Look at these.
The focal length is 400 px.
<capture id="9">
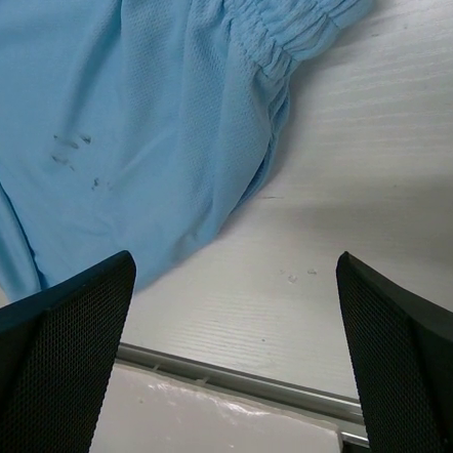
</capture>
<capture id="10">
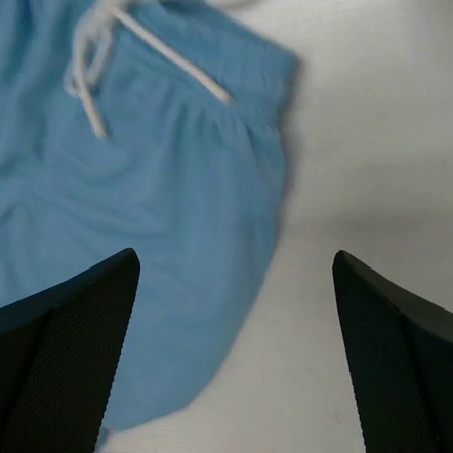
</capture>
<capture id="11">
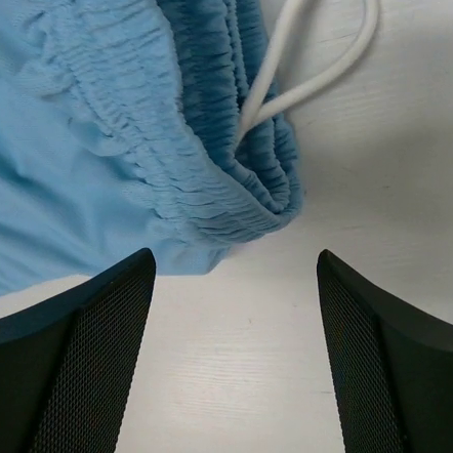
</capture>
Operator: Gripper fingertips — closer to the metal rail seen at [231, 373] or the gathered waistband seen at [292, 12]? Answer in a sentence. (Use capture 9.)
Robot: My pick is the gathered waistband.
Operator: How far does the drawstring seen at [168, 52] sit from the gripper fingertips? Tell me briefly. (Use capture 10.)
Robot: Something like 18.6 cm.
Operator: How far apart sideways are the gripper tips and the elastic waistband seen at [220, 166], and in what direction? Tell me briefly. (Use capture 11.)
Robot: Something like 0.7 cm to the left.
